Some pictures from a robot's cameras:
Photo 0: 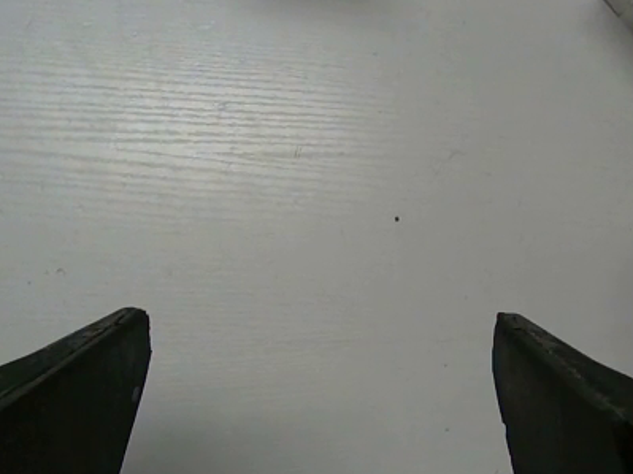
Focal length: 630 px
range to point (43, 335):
32.4 centimeters
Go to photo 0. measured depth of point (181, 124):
34.7 centimeters
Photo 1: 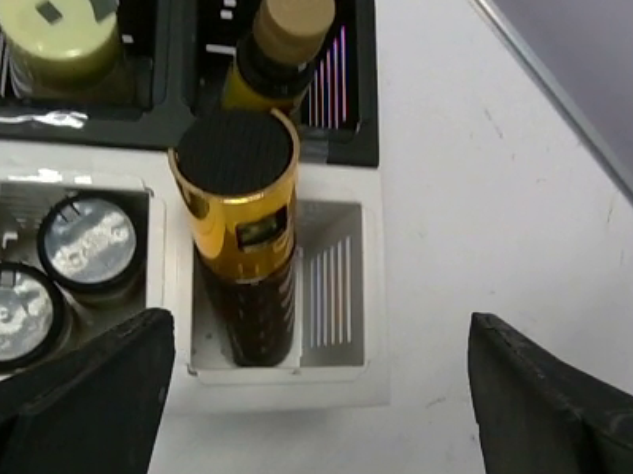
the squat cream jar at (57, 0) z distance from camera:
26.2 centimeters
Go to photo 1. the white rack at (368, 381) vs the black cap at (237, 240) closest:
The black cap
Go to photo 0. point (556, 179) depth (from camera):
40.8 centimeters
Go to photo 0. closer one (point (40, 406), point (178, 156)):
Point (40, 406)
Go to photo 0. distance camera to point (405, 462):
37.2 centimeters
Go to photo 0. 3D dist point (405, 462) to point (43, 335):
21.8 centimeters
